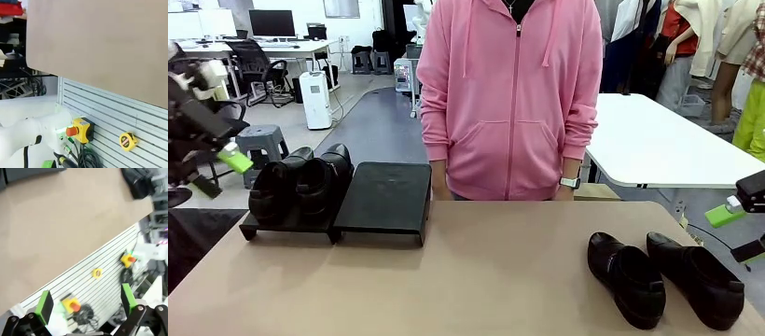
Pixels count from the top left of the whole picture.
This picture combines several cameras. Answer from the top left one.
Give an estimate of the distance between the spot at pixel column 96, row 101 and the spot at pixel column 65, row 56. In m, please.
About 0.219 metres apart.
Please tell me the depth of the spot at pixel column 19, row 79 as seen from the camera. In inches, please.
Roughly 142.4 inches.
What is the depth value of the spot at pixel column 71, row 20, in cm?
71.9 centimetres, roughly.
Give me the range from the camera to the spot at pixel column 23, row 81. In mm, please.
That's 3626 millimetres.
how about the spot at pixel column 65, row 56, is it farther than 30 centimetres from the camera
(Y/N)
Y.
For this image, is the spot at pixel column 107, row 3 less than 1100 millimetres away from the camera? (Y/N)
Y.
